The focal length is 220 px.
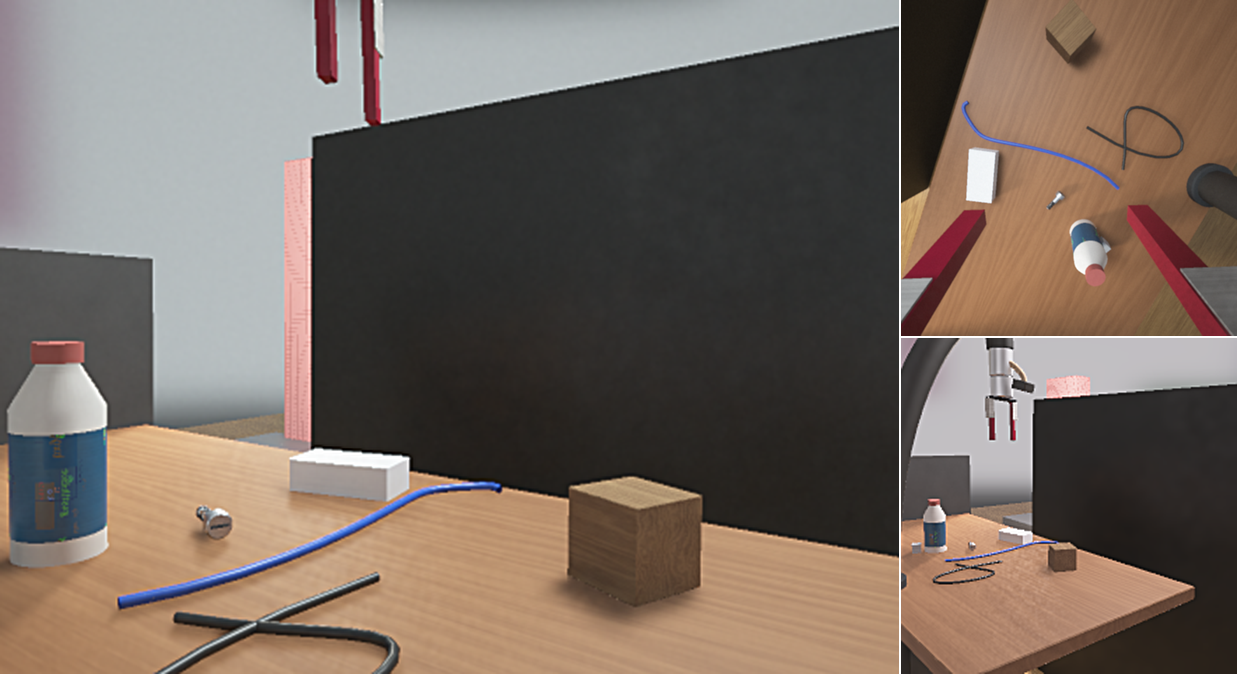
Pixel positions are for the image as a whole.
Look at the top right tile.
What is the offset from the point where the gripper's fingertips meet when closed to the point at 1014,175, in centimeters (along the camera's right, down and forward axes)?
(-10.3, -1.3, 29.9)

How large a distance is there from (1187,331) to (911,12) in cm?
229.1

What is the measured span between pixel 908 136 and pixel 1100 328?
0.94 metres

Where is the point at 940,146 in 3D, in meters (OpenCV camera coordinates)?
(-0.699, -0.117, 1.154)

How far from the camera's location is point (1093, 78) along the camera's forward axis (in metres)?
0.40

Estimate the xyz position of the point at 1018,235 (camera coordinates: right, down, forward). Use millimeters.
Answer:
(-107, 143, 456)

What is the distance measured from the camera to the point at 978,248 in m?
0.46

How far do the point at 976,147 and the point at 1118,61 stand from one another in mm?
308

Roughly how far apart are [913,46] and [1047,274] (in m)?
0.81

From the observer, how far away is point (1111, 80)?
0.40 meters

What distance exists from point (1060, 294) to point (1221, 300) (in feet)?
1.66

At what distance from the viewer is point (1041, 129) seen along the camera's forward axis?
0.41 metres

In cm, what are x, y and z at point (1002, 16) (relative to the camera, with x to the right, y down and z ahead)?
(-11.3, -25.8, 36.4)

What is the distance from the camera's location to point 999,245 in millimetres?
458

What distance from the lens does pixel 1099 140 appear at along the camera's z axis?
0.42m

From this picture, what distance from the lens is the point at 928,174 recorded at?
1.15 m

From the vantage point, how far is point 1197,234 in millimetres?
1399

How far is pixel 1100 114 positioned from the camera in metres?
0.41

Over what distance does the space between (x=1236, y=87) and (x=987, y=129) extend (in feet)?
1.57
